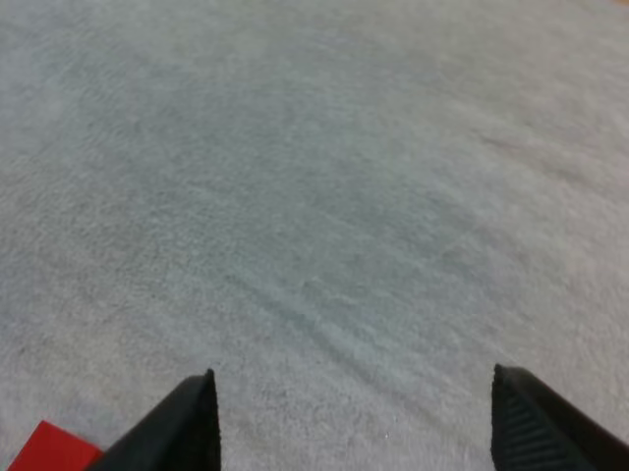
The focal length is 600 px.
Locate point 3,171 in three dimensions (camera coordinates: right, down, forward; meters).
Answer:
(-0.264, -0.061, 0.501)

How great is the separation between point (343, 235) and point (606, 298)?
0.190 metres

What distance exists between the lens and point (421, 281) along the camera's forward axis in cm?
43.2

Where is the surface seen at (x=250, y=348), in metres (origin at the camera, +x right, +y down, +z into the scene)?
(-0.049, 0.071, 0.409)

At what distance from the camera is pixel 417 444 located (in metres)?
0.372

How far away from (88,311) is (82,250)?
2.11 inches

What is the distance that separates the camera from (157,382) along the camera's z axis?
399mm

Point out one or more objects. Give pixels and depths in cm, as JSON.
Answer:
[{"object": "red cube", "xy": [49, 450], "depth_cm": 33.8}]

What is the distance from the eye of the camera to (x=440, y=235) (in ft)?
1.482

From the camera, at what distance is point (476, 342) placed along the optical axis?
1.331 ft

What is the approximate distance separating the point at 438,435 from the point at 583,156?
0.261 meters

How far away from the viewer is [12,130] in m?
0.525

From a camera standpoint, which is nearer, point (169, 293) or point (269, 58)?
point (169, 293)

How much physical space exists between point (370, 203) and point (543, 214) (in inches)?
5.20

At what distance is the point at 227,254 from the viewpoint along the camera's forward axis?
1.476 ft

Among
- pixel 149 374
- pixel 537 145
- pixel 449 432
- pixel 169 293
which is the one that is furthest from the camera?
pixel 537 145

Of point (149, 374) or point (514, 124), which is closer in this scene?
point (149, 374)

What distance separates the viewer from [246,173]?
1.612 feet
